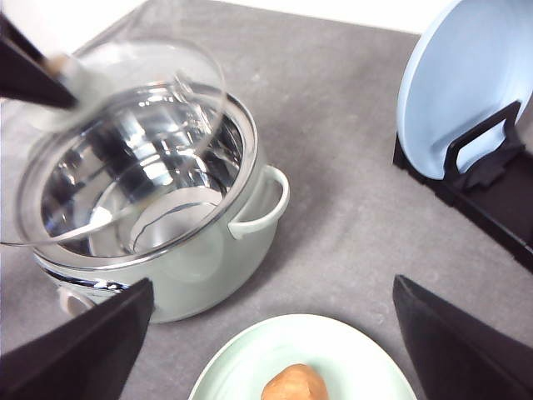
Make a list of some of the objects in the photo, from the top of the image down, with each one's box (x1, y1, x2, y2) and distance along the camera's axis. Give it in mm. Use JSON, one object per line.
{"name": "light blue plate", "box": [396, 0, 533, 179], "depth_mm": 402}
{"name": "black dish rack", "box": [393, 102, 533, 272], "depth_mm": 426}
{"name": "light green plate", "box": [189, 314, 416, 400], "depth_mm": 344}

